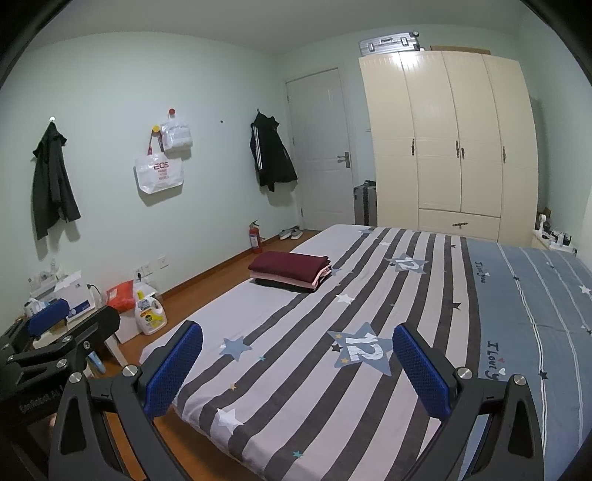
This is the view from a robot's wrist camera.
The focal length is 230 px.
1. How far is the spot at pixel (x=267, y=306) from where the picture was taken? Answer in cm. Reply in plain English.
Along the camera's viewing axis, the spot at pixel (x=267, y=306) is 80.0cm out.
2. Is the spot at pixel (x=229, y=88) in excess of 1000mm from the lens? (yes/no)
yes
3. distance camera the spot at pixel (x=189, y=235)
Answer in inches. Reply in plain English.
The range from the camera to the spot at pixel (x=189, y=235) is 77.8in.
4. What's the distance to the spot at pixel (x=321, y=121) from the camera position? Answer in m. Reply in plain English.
The depth of the spot at pixel (x=321, y=121) is 2.506m.
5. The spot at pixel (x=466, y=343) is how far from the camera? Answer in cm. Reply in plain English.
The distance between the lens and the spot at pixel (x=466, y=343) is 46.3cm.
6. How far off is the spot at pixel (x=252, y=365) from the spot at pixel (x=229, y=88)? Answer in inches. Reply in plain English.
Taking depth into account, the spot at pixel (x=229, y=88) and the spot at pixel (x=252, y=365) are 105.3in apart.
